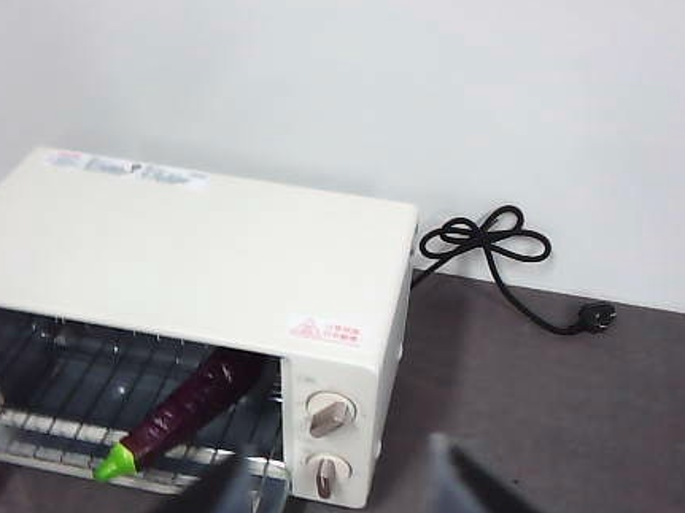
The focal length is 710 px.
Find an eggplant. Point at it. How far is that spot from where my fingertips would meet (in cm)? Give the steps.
Where the fingertips would meet: at (355, 495), depth ≈ 12.3 cm
Eggplant: at (229, 372), depth ≈ 58.3 cm
Forward = object depth - fingertip depth = 58.3 - 12.3 = 46.0 cm
Right of the fingertips ≈ -9.9 cm
Down from the fingertips ≈ 1.0 cm
Straight-line distance = sqrt(forward^2 + right^2 + down^2) = sqrt(46.0^2 + (-9.9)^2 + 1.0^2) = 47.1 cm
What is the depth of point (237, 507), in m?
0.108
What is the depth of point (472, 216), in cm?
82.3
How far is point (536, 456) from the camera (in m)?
0.690
